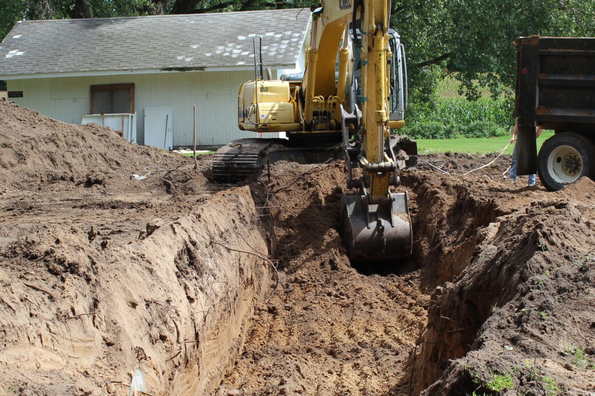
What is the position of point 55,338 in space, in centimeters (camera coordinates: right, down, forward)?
(-211, 122, 770)

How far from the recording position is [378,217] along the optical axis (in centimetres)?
1246

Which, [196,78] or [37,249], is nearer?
[37,249]

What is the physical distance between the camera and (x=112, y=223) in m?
12.2

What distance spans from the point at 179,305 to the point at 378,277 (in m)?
3.77

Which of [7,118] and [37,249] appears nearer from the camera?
[37,249]

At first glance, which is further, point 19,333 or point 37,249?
point 37,249

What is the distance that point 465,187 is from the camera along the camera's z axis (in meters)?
13.7

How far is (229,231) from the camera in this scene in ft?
40.6

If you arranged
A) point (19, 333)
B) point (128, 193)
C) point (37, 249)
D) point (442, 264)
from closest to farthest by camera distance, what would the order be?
point (19, 333) < point (37, 249) < point (442, 264) < point (128, 193)

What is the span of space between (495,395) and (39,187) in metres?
13.9

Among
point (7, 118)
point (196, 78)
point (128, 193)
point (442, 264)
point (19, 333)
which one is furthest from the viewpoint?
point (196, 78)

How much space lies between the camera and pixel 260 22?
30.1m

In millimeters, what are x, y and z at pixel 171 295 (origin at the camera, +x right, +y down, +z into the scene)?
(-1370, 1060, 9611)

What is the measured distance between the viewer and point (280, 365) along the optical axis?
33.2 feet

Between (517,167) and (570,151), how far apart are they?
3.27 feet

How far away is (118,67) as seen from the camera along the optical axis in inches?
1086

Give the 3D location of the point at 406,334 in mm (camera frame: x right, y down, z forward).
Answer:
(1333, 1671, 10832)

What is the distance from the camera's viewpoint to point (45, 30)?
30319 millimetres

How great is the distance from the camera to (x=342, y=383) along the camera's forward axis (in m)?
9.49

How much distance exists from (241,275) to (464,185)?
3.98 meters

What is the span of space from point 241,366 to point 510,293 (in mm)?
3706

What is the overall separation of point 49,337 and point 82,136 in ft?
46.1
